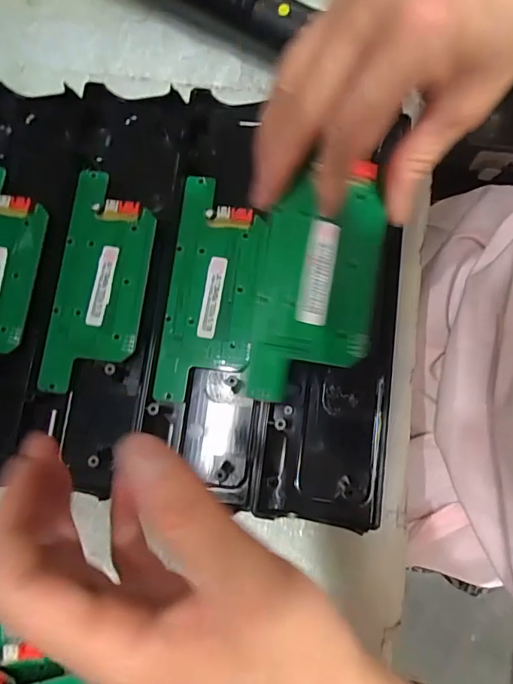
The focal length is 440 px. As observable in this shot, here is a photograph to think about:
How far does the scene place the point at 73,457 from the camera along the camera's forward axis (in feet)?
0.84

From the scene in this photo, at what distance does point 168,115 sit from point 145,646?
286 mm

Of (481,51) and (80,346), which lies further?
(80,346)

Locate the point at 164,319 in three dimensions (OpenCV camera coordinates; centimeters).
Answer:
(-5.5, -1.3, 26.3)

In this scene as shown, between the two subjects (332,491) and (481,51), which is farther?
(332,491)

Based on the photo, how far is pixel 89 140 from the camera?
29.0 cm

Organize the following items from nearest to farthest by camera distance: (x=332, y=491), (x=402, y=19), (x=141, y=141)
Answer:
(x=402, y=19), (x=332, y=491), (x=141, y=141)

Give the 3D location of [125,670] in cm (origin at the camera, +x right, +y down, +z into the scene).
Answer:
(-3.6, 9.1, 12.4)

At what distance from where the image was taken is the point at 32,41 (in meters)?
0.31

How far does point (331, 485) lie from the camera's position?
0.819 ft

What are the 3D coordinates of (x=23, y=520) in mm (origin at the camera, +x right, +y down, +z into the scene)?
(-73, 56, 140)

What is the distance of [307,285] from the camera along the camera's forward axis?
0.692 ft

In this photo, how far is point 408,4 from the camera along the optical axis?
0.496 feet

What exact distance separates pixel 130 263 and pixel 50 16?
0.656 feet

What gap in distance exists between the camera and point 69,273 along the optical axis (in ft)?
0.89

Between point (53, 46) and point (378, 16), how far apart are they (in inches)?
9.98

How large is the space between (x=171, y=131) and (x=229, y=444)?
0.665 feet

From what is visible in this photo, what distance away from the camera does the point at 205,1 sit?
280mm

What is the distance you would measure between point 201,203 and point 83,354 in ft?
0.38

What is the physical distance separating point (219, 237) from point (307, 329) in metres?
0.10

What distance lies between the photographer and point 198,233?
27.1cm

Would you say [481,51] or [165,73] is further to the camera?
[165,73]

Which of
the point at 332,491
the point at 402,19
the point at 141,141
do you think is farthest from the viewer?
the point at 141,141
